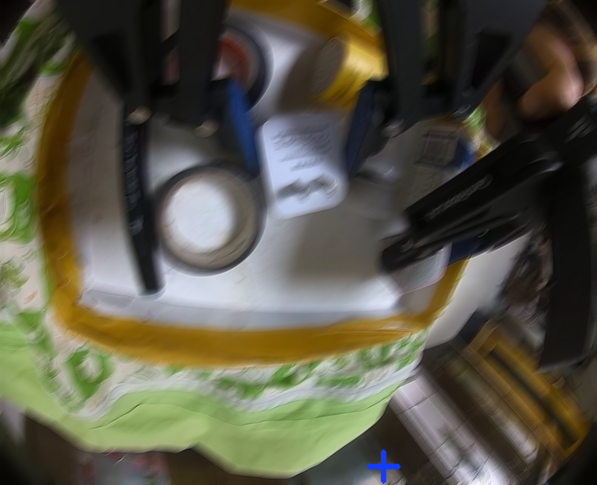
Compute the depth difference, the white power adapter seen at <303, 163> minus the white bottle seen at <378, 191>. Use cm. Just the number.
-2.2
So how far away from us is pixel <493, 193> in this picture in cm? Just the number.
6.6
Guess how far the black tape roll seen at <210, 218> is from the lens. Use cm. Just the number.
12.6
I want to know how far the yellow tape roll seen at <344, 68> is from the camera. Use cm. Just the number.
8.4
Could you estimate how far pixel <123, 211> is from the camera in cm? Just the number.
10.2
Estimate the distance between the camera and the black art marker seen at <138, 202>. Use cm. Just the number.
9.5
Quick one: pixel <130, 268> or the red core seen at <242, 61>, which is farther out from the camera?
pixel <130, 268>
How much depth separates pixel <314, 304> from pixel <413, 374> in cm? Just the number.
119.8
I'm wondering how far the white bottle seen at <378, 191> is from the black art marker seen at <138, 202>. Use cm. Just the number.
13.2
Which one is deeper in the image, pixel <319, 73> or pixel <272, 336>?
pixel <272, 336>
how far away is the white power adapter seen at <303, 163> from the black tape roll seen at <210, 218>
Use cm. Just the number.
6.1
